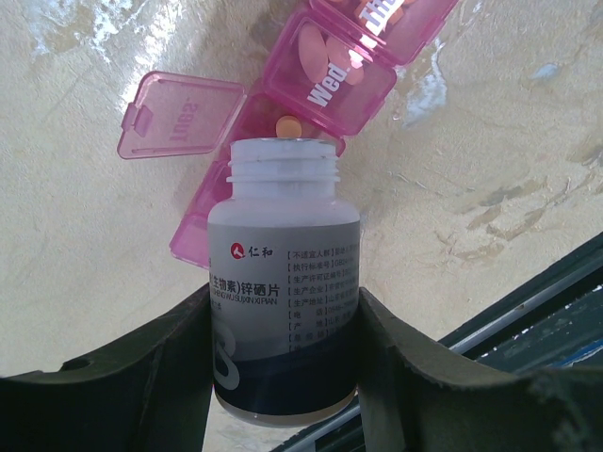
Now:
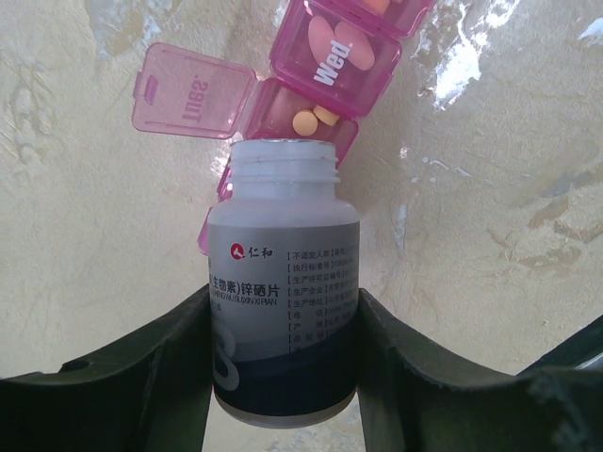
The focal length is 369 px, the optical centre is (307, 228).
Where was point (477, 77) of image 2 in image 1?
[442, 105]
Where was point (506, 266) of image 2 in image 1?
[445, 259]
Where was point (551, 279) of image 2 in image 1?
[479, 267]
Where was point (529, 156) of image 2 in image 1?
[476, 173]
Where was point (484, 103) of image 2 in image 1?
[446, 127]
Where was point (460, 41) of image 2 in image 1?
[432, 73]
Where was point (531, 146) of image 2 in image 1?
[479, 165]
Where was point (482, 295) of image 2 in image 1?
[423, 281]
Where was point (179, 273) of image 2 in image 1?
[136, 273]
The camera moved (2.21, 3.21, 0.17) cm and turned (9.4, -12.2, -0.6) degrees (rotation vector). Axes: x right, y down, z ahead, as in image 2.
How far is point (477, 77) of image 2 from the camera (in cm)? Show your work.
In image 1: (442, 105)
Lens distortion: small
Without the rotation = (442, 105) rotated by (-9.4, 12.2, 0.6) degrees = (533, 162)
Disparity in y = 162 - 77 = 85 px
Pixels from centre = 162 - 228 = -66 px
Depth = (focal length * move down - pixels from centre * move ahead) / disparity = (369 * 3.21 - (-66) * 0.17) / 85 = (1184.49 - (-11.22)) / 85 = 1195.71 / 85 = 14.1 cm
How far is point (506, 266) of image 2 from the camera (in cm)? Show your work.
In image 1: (445, 259)
Lens distortion: small
Without the rotation = (445, 259) rotated by (-9.4, 12.2, 0.6) degrees = (549, 331)
Disparity in y = 331 - 266 = 65 px
Pixels from centre = 331 - 228 = 103 px
Depth = (focal length * move down - pixels from centre * move ahead) / disparity = (369 * 3.21 - 103 * 0.17) / 65 = (1184.49 - 17.51) / 65 = 1166.98 / 65 = 18.0 cm
